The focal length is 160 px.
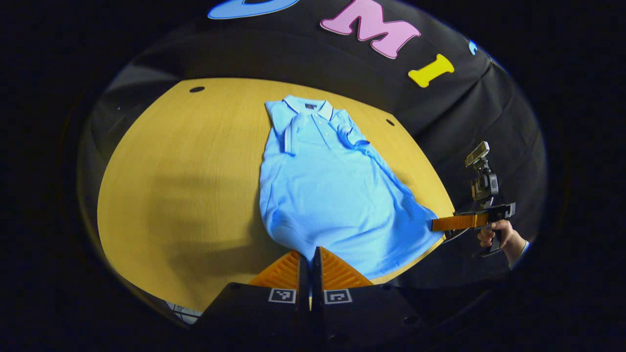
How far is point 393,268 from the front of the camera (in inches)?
7.91

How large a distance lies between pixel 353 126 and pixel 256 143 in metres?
0.303

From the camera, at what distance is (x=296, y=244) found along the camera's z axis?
0.455 feet

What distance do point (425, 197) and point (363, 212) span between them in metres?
0.290

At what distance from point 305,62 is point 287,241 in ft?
1.972

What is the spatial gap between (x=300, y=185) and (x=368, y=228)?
154 millimetres

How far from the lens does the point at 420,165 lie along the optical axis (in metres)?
0.522

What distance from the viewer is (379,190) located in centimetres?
33.4

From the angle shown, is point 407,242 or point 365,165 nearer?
point 407,242

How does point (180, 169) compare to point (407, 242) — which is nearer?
point (180, 169)

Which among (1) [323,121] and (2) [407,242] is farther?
(1) [323,121]

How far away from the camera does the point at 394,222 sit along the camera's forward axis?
0.290 meters

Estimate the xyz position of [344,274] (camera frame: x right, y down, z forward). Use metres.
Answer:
(0.022, 0.076, 0.088)

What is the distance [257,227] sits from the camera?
199 mm

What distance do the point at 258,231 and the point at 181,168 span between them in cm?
18.0

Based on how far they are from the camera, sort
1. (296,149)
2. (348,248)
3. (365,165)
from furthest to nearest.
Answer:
(365,165), (296,149), (348,248)

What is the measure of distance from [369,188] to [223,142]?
32.2 centimetres

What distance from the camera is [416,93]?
54.6 centimetres

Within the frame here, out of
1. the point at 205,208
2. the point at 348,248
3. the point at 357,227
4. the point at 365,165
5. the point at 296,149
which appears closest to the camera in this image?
the point at 205,208

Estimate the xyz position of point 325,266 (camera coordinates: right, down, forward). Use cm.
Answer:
(1.0, 7.6, 10.2)

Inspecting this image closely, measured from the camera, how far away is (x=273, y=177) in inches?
9.76

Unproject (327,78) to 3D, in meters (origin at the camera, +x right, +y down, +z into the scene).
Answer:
(0.059, -0.457, 0.505)

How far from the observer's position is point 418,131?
2.596ft
